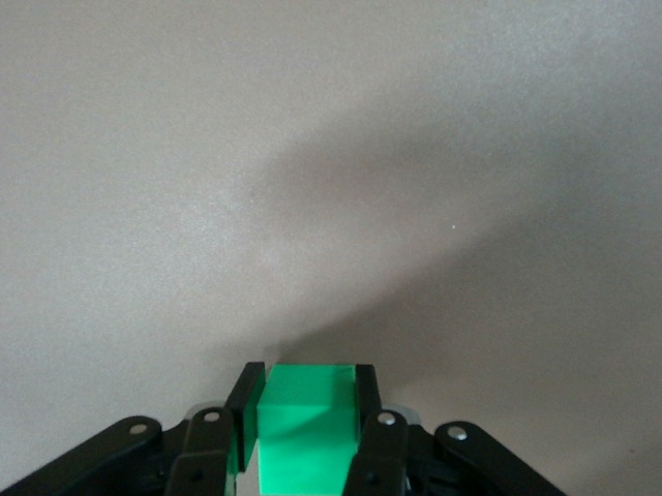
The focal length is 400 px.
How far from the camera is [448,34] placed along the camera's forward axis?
15.5 centimetres

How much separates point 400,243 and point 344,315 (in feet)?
0.128

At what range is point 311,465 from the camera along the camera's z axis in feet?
0.448

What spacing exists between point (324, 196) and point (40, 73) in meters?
0.128

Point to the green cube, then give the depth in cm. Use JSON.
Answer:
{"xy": [307, 434], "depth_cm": 13.5}

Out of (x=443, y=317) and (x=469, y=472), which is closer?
(x=469, y=472)

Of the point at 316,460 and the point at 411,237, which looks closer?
the point at 316,460

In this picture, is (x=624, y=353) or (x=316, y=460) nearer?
(x=316, y=460)

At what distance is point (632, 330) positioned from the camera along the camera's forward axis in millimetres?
167

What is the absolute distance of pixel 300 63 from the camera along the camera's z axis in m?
0.159

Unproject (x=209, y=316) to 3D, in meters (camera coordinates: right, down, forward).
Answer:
(-0.054, 0.028, 0.175)

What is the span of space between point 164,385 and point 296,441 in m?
0.078

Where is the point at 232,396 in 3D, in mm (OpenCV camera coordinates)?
(-34, 48, 133)

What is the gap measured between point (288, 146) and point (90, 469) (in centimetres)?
12.4

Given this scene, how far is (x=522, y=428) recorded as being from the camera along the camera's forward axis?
0.574ft

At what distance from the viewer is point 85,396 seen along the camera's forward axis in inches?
7.17

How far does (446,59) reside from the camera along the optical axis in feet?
0.514

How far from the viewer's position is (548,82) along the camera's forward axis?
156 mm
